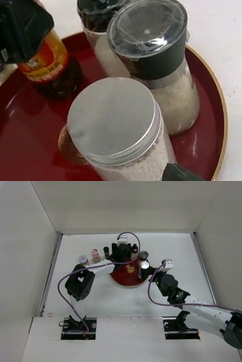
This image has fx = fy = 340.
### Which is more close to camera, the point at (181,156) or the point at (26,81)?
the point at (181,156)

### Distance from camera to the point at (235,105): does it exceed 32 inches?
no

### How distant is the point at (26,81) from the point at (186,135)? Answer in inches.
approximately 9.2 inches

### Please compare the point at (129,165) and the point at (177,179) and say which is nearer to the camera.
the point at (177,179)

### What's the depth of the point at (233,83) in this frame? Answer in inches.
approximately 14.8 inches

